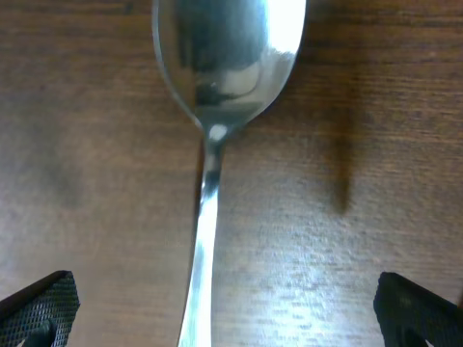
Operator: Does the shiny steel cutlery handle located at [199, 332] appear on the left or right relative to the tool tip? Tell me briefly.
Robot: Left, I think.
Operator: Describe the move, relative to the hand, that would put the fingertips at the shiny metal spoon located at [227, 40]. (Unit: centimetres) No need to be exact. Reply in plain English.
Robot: 0 cm right, 7 cm up and 3 cm forward to reach the shiny metal spoon located at [227, 40].
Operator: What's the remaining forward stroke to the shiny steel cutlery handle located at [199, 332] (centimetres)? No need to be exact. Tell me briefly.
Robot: 2 cm in the pointing direction.
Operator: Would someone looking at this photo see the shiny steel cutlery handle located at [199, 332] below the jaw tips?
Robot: Yes.
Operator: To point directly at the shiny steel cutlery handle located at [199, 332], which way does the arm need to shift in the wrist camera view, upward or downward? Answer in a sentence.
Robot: Go down.
